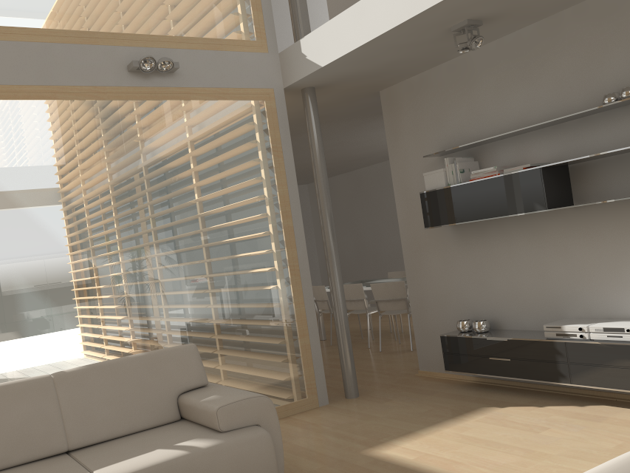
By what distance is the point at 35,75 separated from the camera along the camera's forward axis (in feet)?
14.6

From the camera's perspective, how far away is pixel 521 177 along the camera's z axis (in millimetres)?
4662

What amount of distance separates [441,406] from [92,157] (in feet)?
10.4

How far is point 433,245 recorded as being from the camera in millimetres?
5858

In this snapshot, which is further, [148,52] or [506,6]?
[148,52]

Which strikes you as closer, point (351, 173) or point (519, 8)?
point (519, 8)

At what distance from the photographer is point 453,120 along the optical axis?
18.1 feet

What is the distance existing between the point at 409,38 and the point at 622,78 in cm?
142

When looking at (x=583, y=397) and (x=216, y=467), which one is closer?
(x=216, y=467)

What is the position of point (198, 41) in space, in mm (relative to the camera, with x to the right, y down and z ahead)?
(-920, -1538, 5167)

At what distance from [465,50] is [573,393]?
8.45ft

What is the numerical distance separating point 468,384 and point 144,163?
3207mm

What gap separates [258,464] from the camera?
3.38 m

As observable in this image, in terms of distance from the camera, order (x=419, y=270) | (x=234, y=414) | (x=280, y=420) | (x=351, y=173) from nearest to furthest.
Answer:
(x=234, y=414) < (x=280, y=420) < (x=419, y=270) < (x=351, y=173)

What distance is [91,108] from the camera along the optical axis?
15.2ft

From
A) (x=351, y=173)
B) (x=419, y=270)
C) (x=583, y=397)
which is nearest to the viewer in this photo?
(x=583, y=397)

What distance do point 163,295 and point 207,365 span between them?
64 centimetres

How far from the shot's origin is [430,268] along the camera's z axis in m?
5.93

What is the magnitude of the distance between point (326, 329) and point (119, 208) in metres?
6.30

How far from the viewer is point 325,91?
19.4 ft

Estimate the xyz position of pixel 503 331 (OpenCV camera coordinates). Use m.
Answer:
(1.49, 0.75, 5.22)

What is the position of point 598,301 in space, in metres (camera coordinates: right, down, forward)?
(1.97, 0.45, 4.60)

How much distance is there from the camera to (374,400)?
5426 millimetres
